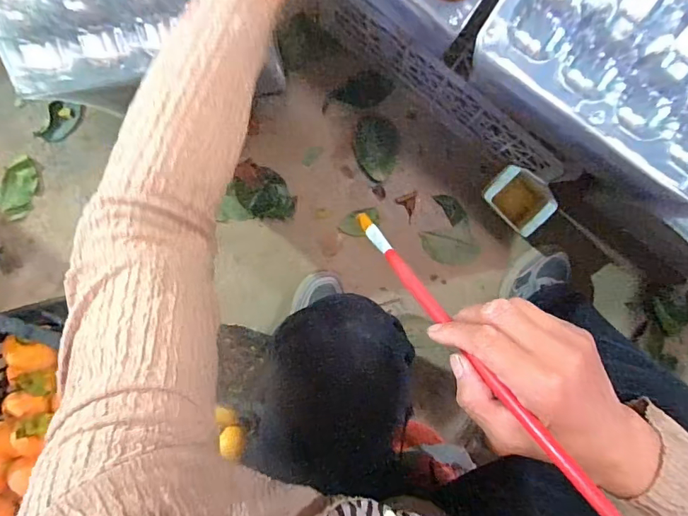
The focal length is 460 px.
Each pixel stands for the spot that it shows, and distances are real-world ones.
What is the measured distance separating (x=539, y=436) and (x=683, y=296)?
0.738 m

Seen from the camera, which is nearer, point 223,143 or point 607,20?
point 223,143

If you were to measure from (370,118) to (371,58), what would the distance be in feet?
0.287

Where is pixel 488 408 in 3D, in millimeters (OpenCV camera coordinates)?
(85, 88, 253)

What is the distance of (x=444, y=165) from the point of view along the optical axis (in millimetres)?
785

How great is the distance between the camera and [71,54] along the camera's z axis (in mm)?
532

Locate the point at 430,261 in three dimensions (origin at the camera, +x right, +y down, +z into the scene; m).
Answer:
(0.154, 0.008, 0.798)

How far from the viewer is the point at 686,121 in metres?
0.404

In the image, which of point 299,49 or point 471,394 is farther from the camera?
point 299,49

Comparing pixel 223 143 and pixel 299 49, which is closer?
pixel 223 143

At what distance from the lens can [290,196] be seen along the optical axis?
2.635 ft

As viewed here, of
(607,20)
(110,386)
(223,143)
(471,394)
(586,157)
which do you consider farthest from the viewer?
(586,157)

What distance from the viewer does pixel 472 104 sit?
0.648m

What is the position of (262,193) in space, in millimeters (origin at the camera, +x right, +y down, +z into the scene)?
(-131, -104, 776)

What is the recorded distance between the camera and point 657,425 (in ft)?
0.908

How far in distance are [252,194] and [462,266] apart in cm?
38.2

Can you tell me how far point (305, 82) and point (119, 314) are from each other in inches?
24.17

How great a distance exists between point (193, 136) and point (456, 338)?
0.707 ft

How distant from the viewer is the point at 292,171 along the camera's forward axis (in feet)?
2.641

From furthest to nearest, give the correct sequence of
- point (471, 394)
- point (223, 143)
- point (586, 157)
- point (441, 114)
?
point (441, 114) > point (586, 157) > point (223, 143) > point (471, 394)

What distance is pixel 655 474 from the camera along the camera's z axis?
0.251 m

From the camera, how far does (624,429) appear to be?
25.3cm

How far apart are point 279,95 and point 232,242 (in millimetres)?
256
